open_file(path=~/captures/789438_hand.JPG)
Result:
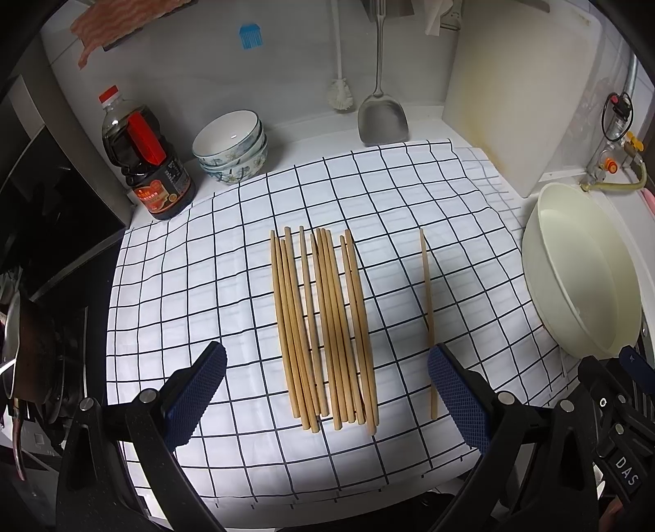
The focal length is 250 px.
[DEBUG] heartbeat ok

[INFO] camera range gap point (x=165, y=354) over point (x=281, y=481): 7.5 centimetres.
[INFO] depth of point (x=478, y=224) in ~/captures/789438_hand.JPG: 31.6 centimetres.
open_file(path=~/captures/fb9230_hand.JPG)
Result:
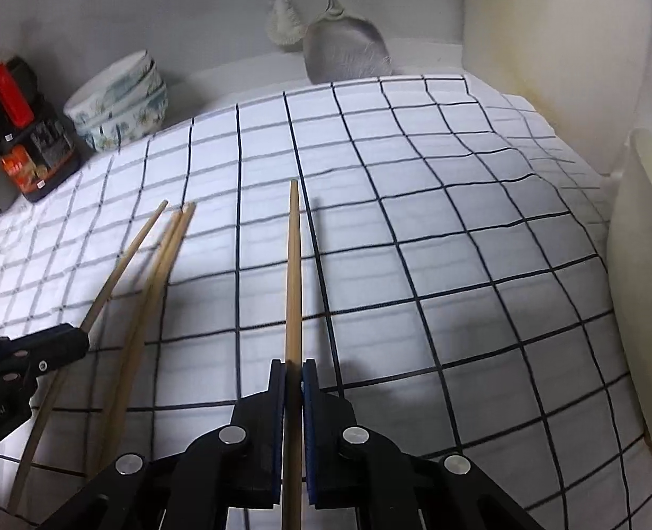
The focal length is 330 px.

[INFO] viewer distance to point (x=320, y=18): 28.3 centimetres.
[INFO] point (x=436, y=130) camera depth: 26.4 centimetres.
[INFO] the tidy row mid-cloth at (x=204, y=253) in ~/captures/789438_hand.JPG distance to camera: 33.1 centimetres.
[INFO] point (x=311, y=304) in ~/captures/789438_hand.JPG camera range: 28.4 centimetres.
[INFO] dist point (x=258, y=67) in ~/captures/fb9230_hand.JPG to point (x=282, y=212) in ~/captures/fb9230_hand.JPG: 27.5 centimetres.
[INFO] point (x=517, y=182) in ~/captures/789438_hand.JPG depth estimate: 34.1 centimetres.
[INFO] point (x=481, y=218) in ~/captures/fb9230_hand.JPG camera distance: 19.4 centimetres.
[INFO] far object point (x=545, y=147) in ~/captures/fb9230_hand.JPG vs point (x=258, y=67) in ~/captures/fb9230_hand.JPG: Point (x=258, y=67) in ~/captures/fb9230_hand.JPG.
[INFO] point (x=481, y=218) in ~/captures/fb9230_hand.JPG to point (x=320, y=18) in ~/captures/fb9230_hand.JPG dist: 27.5 centimetres.
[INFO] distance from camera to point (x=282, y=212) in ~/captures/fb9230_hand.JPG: 21.2 centimetres.
